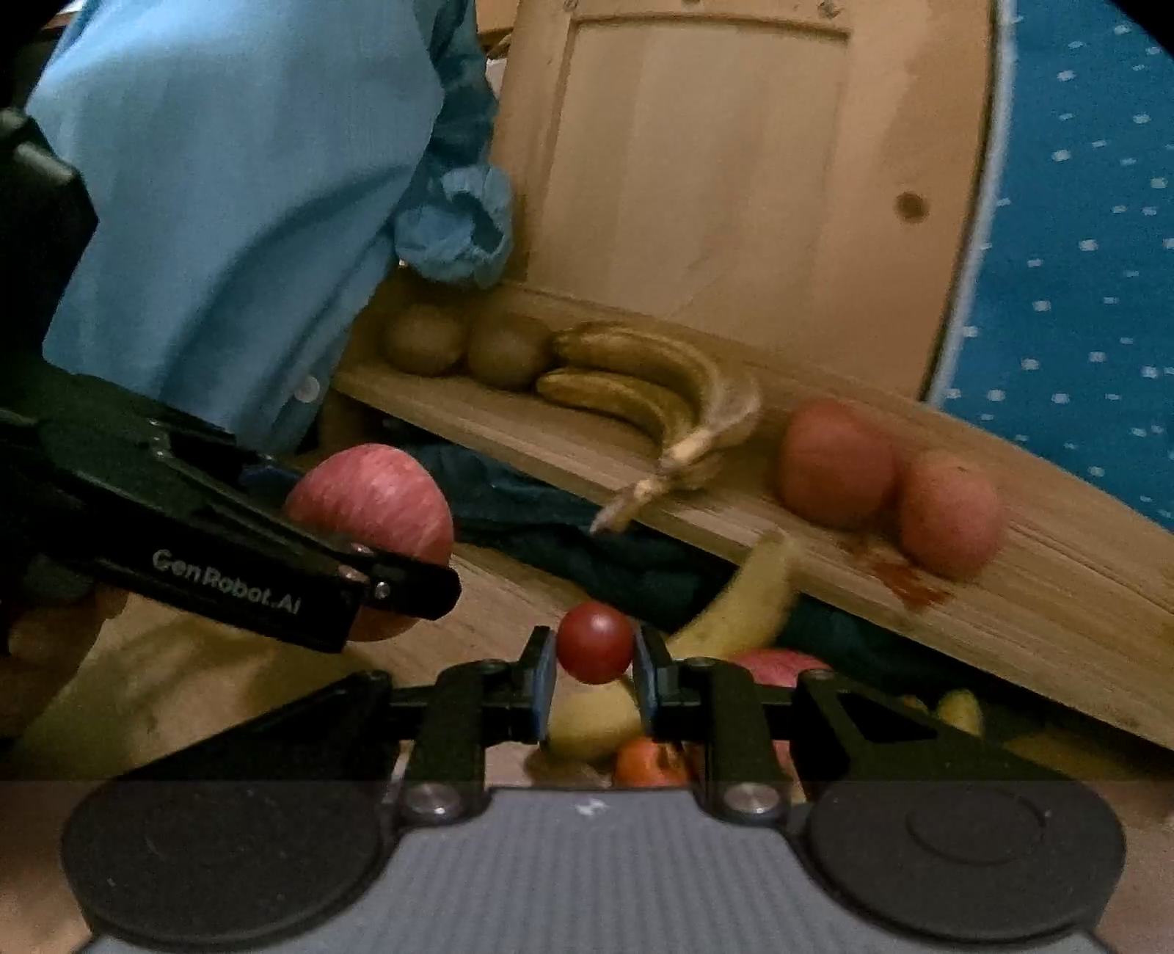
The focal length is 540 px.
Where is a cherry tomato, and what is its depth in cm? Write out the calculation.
Pixel: (596, 641)
Opposite edges: (577, 679), (612, 608)
Apparent size = sqrt((612 - 577)**2 + (679 - 608)**2) = 79 px
True size ~ 2.1 cm
Depth = focal length * true size / apparent size = 540 * 2.1 / 79 = 14.4 cm
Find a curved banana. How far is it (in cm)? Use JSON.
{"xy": [593, 720], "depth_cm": 19.5}
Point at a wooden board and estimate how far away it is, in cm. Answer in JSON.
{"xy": [760, 173], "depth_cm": 28.2}
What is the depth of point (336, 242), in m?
0.302
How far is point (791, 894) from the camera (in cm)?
3.9
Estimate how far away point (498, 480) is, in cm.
29.7
